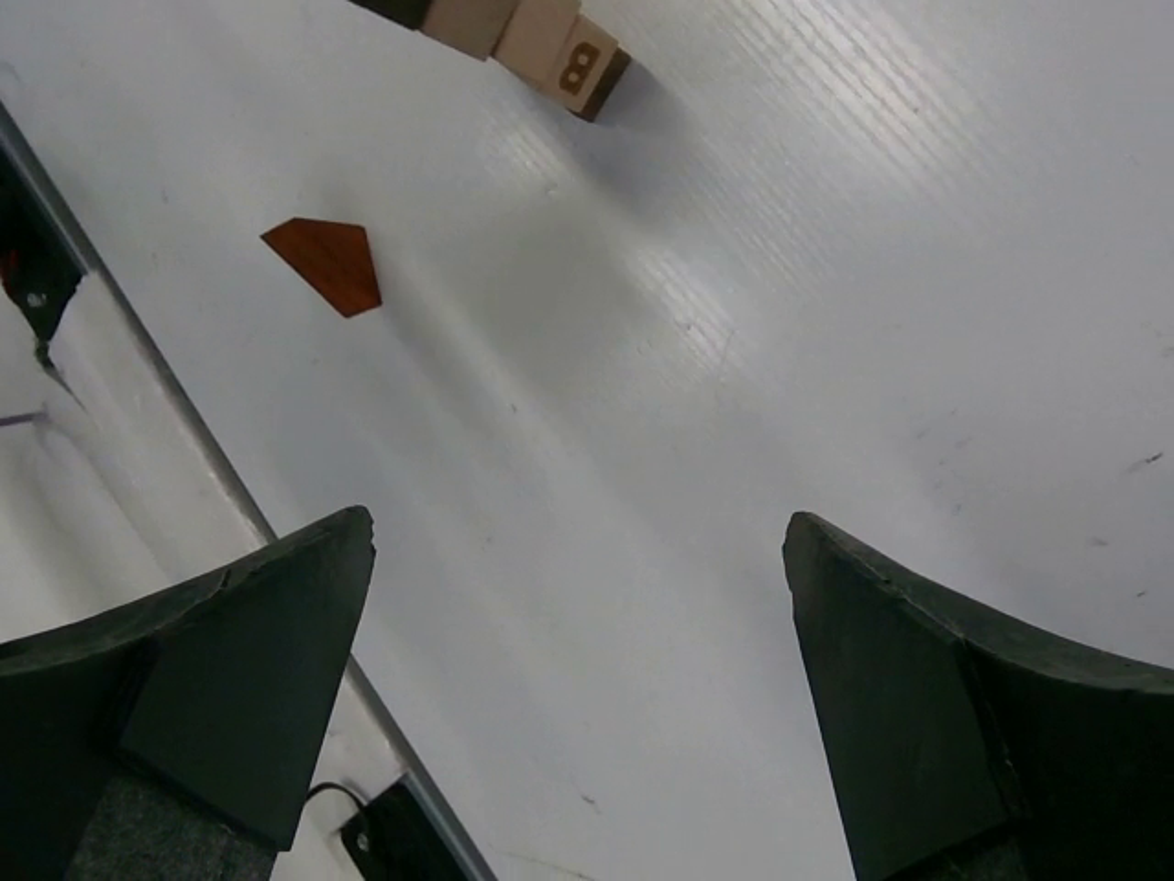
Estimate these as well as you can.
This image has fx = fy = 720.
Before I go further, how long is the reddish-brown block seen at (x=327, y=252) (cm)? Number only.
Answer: 5.5
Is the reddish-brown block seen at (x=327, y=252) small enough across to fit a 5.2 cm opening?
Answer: Yes
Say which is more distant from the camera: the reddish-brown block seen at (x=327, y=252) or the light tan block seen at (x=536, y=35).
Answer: reddish-brown block
